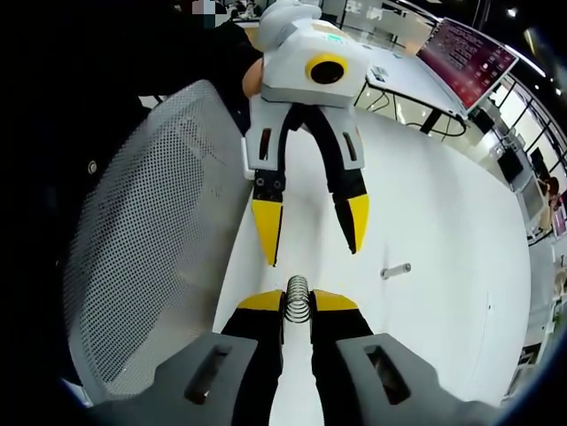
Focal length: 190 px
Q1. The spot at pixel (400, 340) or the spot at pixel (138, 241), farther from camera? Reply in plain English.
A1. It's the spot at pixel (400, 340).

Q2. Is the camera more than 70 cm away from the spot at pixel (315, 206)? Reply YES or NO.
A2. NO

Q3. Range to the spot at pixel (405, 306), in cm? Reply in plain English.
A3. About 21.8 cm from the camera.

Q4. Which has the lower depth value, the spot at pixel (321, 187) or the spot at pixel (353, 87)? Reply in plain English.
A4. That would be the spot at pixel (353, 87).

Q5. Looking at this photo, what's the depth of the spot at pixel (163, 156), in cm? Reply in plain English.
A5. 16.5 cm, roughly.

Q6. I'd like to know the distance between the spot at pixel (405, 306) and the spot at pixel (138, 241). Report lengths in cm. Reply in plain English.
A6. Somewhere around 36.2 cm.

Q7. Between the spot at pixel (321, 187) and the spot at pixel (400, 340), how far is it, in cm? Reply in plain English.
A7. approx 28.0 cm

